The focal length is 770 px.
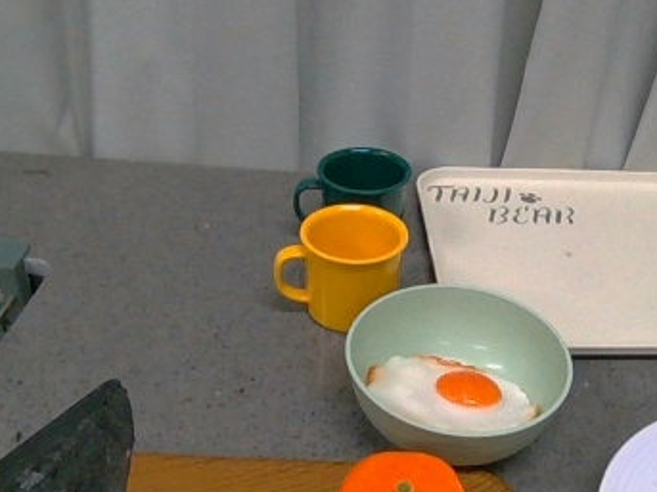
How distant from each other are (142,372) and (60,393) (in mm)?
53

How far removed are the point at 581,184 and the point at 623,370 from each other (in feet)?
0.878

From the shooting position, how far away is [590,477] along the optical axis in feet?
1.473

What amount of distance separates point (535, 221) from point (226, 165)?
1.020ft

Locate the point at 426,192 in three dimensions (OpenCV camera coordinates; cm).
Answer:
(9.5, -5.1, 73.3)

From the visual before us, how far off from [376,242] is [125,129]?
33.1 centimetres

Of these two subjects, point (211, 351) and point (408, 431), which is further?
point (211, 351)

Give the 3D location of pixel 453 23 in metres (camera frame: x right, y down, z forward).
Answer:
(0.112, -0.197, 0.680)

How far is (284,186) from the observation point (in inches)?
29.73

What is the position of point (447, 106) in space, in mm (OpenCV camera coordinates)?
(113, -132, 723)

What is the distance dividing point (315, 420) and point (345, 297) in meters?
0.094

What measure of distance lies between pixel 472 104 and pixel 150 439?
43.1cm

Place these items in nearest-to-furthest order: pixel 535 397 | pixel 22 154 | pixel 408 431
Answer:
pixel 408 431, pixel 535 397, pixel 22 154

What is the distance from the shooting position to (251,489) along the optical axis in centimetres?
42.3

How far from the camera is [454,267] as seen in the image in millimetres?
631

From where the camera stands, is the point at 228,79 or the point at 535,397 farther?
the point at 228,79

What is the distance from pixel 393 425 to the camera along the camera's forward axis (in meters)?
0.420

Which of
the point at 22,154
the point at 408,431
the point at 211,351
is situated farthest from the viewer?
the point at 22,154

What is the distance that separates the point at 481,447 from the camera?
0.410m

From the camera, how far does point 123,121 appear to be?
2.522ft

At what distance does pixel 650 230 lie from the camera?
683 millimetres

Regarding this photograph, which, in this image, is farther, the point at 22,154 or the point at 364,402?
the point at 22,154

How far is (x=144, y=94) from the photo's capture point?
0.750 m
